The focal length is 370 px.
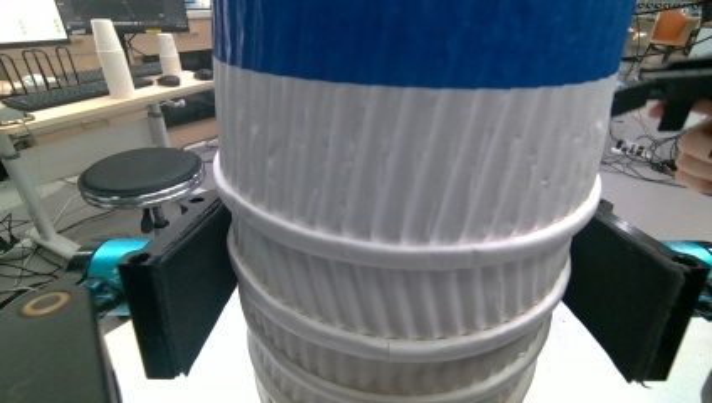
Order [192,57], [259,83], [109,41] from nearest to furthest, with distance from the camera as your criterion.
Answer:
[259,83] → [109,41] → [192,57]

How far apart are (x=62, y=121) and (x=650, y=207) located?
270.1cm

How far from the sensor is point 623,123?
3.121m

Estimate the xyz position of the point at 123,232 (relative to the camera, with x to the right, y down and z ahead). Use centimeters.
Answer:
(-108.8, 14.5, 169.3)

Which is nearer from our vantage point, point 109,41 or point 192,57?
point 109,41

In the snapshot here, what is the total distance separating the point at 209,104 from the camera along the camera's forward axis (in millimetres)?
2678

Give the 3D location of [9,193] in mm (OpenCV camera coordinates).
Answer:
(-1604, -35, 1673)

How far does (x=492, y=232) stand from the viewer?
5.0 centimetres

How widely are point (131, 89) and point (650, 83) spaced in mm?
1460

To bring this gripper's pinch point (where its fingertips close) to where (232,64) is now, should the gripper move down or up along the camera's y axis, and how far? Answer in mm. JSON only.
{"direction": "up", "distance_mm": 27}

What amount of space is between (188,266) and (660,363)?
92mm

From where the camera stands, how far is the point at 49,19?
1254 millimetres

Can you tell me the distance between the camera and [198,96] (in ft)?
8.506

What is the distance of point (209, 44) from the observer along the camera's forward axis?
8.095 feet

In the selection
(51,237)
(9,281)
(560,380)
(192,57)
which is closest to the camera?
(560,380)

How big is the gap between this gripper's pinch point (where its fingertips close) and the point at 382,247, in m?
0.065

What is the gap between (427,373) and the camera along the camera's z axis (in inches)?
2.29

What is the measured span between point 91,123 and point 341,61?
6.144ft

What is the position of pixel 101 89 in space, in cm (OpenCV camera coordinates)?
(-90.4, -39.6, 128.3)

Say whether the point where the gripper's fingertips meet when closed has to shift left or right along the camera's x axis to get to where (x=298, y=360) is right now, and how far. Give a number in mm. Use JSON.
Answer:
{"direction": "left", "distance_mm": 20}

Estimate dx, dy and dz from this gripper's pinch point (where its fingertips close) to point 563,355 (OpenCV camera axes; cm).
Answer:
(20.7, 15.3, 26.5)

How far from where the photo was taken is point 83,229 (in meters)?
1.704

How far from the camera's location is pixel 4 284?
1.326m

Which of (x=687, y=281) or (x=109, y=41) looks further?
(x=109, y=41)

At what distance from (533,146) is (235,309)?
1.428ft

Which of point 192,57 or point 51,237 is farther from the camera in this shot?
point 192,57

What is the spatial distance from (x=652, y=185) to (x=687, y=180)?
2479 millimetres
